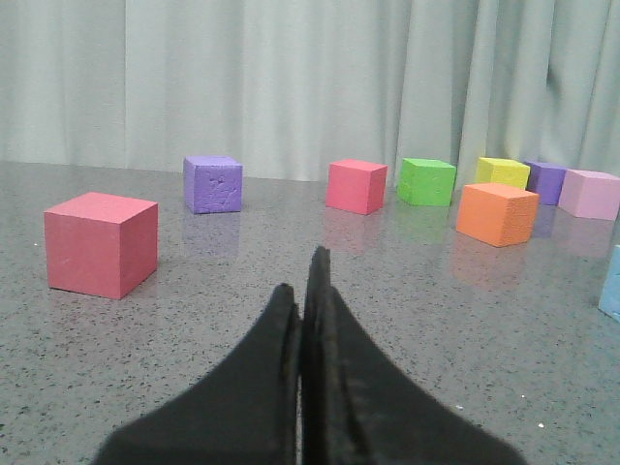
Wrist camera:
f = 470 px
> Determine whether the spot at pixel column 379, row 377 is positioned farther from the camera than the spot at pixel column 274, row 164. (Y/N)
N.
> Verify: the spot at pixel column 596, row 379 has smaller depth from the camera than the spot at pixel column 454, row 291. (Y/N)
Y.
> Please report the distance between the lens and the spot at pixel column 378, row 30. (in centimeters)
Estimated at 74.0 cm.
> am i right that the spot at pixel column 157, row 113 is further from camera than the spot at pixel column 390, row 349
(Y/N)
Y.
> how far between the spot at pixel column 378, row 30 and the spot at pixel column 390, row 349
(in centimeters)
About 56.3 cm apart.
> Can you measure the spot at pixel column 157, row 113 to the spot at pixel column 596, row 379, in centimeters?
Just about 66.0 cm.
